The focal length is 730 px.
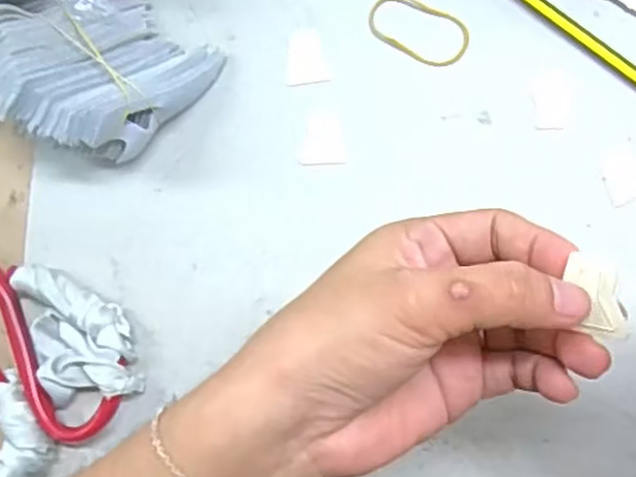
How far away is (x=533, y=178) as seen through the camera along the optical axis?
37.6 cm

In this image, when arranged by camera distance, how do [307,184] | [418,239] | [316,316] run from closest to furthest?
[316,316]
[418,239]
[307,184]

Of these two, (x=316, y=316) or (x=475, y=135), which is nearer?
(x=316, y=316)

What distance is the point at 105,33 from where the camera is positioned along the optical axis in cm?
38.2

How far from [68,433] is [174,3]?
0.234 m

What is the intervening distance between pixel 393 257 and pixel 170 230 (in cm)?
17.8

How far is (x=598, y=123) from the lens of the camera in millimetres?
369

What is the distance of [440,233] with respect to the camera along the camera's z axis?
25.9cm

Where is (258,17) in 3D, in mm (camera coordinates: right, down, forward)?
(-32, -121, 395)

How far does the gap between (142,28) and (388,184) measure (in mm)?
157

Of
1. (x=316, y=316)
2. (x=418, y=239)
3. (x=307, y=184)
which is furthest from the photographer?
(x=307, y=184)

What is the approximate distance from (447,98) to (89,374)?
23.3 centimetres

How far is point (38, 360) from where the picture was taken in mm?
387

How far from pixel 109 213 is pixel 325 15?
0.520 ft

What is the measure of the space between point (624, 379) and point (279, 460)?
0.682 ft

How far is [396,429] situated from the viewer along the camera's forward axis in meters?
0.249

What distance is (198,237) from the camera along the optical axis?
39.2 centimetres

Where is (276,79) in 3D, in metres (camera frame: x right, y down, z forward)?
(-0.022, -0.086, 0.391)

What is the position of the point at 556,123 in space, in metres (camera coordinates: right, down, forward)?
(0.124, -0.060, 0.373)

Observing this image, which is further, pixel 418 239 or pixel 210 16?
pixel 210 16

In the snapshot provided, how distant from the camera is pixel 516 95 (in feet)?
1.237

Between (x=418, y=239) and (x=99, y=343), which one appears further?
(x=99, y=343)

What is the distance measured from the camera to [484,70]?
0.379m
